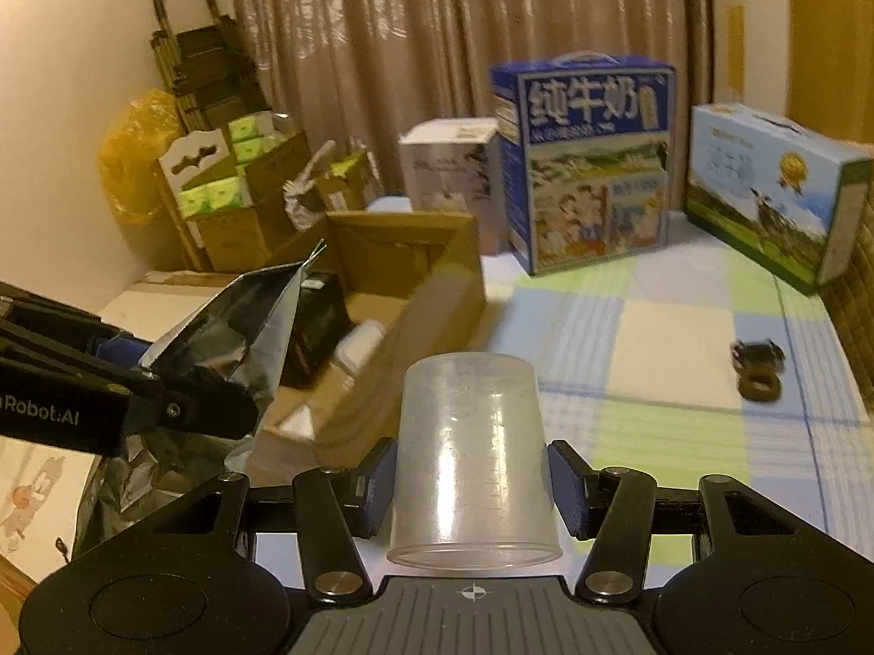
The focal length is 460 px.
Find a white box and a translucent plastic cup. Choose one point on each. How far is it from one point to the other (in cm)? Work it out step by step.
White box: pixel (451, 159), depth ≈ 60.5 cm
Translucent plastic cup: pixel (472, 504), depth ≈ 11.8 cm
Offset in the image plane ≈ 29.6 cm
Depth offset = 60.5 − 11.8 = 48.7 cm
Distance = √(offset in the image plane² + depth offset²) = √(29.6² + 48.7²) = 57.0 cm
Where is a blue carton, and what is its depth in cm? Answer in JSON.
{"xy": [777, 190], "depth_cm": 51.4}
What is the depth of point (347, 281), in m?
0.644
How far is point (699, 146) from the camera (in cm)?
62.8
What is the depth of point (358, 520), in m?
0.094
